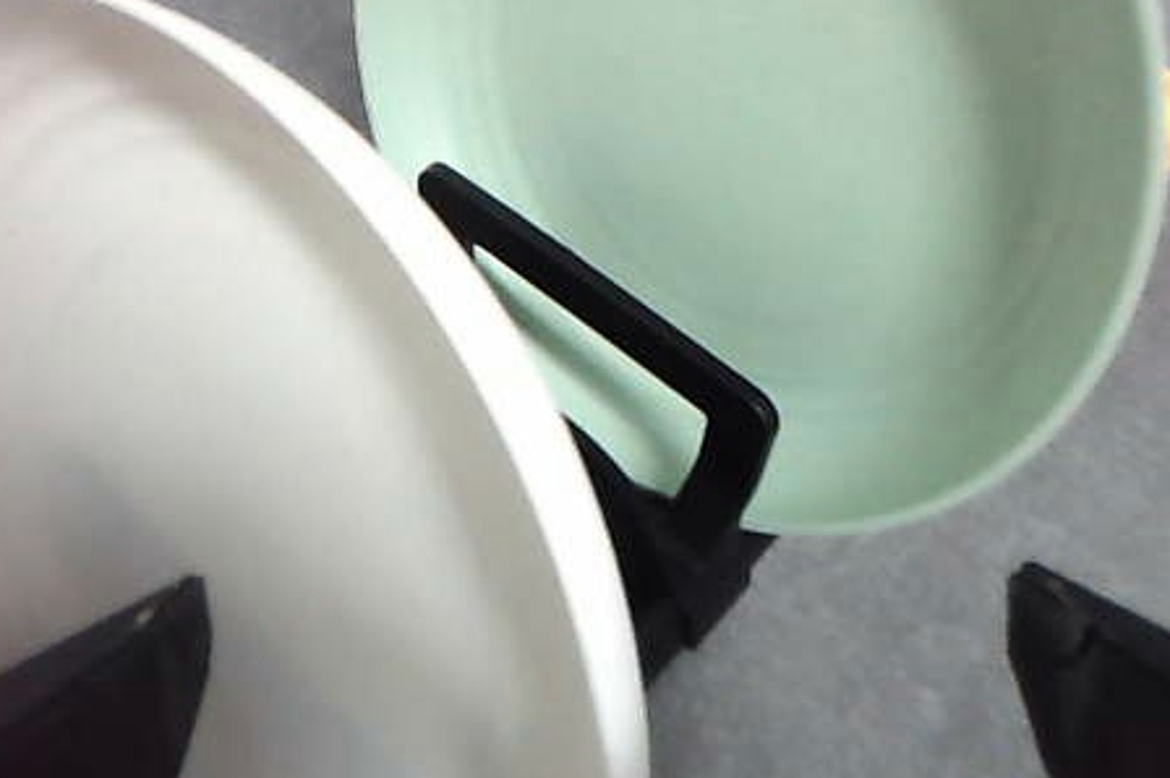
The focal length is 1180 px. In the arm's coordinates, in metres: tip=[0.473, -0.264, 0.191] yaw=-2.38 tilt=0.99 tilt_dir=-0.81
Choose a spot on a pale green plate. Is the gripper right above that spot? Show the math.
Pale green plate: pixel (787, 22)
Where the gripper would land: (611, 633)
Gap right in the picture ≈ 0.037 m
Gap up in the picture ≈ 0.154 m
Picture right, in the arm's axes = (cos(yaw), sin(yaw)) = (cos(-2.38), sin(-2.38)) = (-0.724, -0.690)
Picture up, in the arm's axes = (-sin(yaw), cos(yaw)) = (0.690, -0.724)
Move = gap right × picture right + gap up × picture up = 0.037 × (-0.724, -0.690) + 0.154 × (0.690, -0.724) = (0.079, -0.137) m
New position = tip + move = (0.473, -0.264) + (0.079, -0.137) = (0.552, -0.401) m
Length of the move = √(0.079² + (-0.137)²) = 0.158 m
Lined up (within 0.02 m)? 0.158 ≥ 0.02, so no
